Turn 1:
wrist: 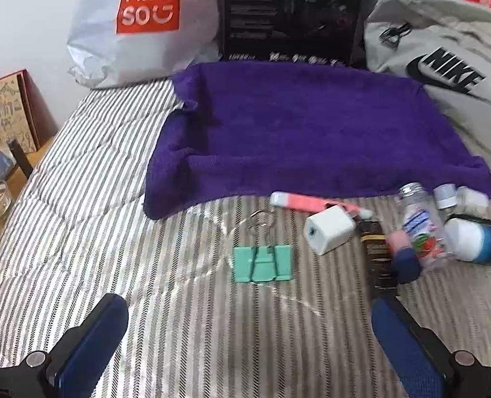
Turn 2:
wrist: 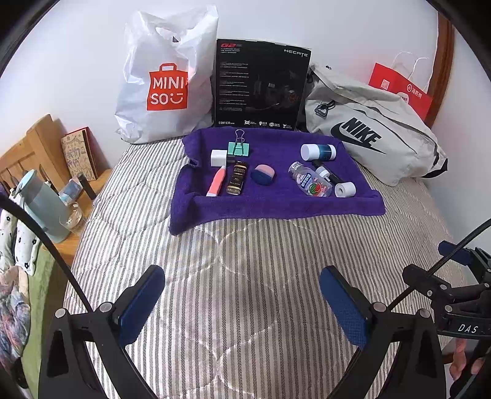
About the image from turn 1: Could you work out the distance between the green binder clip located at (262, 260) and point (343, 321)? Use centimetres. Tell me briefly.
Approximately 7.6 centimeters.

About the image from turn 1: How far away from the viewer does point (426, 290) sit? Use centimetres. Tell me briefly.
Estimated at 20.1 centimeters.

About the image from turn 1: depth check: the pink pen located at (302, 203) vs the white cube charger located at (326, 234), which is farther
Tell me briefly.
The pink pen, it's more distant.

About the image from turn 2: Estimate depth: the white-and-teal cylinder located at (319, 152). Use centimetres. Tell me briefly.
Around 35.9 centimeters.

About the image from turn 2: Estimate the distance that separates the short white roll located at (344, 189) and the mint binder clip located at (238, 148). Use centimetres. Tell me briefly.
roughly 21.9 centimeters

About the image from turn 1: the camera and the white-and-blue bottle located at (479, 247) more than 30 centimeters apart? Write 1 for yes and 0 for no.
0

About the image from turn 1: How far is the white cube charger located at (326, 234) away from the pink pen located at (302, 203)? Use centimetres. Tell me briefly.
Somewhere around 4.3 centimeters.

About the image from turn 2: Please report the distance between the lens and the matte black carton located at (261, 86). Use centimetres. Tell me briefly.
Approximately 36.5 centimeters.

